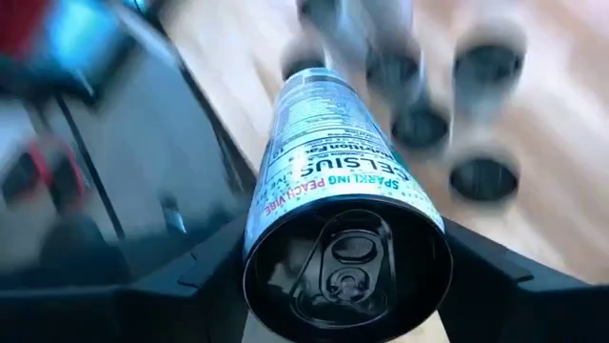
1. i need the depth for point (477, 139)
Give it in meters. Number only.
0.402
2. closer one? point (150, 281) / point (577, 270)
point (150, 281)
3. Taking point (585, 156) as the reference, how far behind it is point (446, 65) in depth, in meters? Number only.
0.069
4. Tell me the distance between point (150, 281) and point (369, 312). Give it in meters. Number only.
0.058
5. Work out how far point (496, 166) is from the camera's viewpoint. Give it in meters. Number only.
0.263
